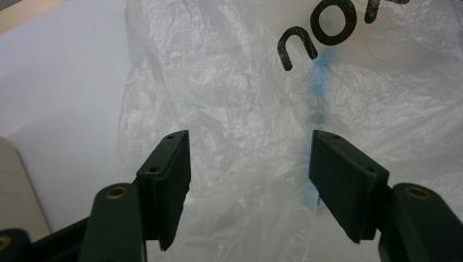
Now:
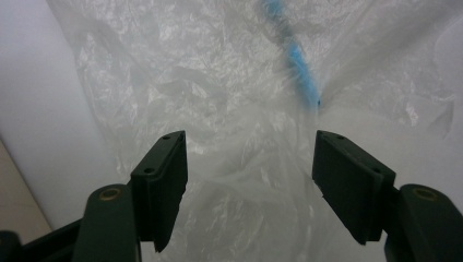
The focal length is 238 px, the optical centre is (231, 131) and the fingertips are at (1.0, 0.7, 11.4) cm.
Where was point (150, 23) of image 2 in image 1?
[194, 65]
